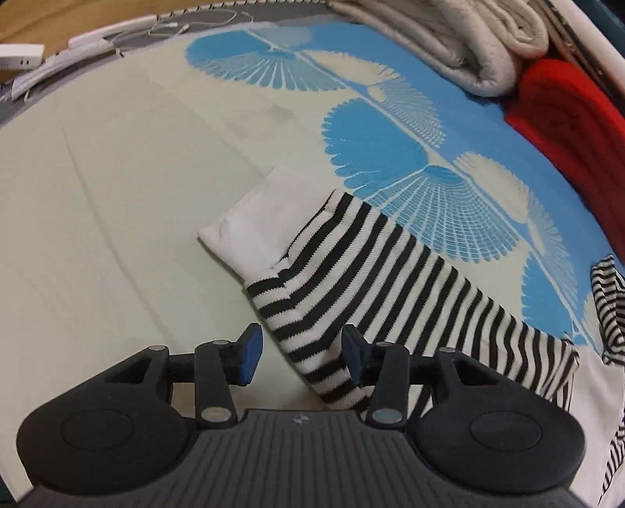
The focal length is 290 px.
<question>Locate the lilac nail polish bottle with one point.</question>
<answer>not in view</answer>
